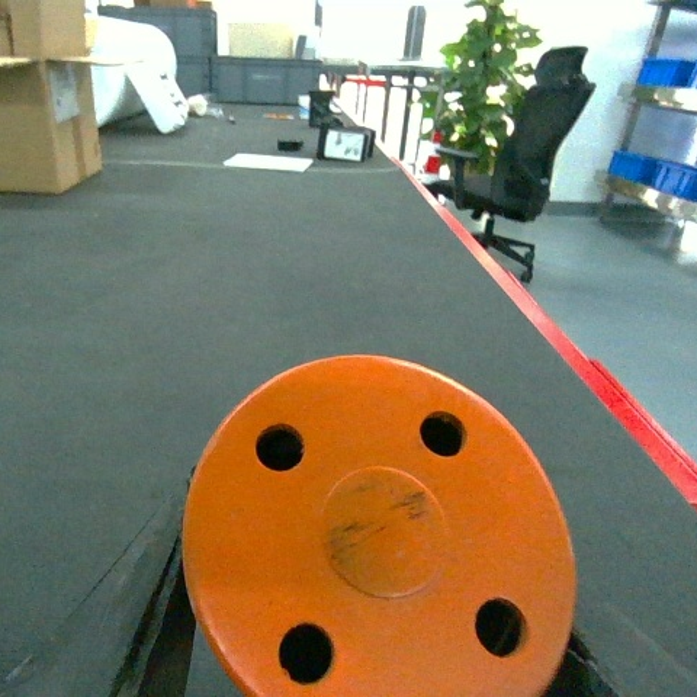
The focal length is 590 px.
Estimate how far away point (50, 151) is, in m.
1.14
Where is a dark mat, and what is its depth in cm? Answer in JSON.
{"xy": [9, 349], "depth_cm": 61.6}
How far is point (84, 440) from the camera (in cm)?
47.9
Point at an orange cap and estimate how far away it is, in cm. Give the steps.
Position in the image: (379, 530)
Edges: (185, 526), (565, 526)
Span in pixels = 565 − 185 = 380 px
Actual span ≈ 4.5 cm
Depth = focal length × actual span ÷ span in pixels = 590 × 4.5 ÷ 380 = 7.0 cm
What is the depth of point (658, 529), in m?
0.42
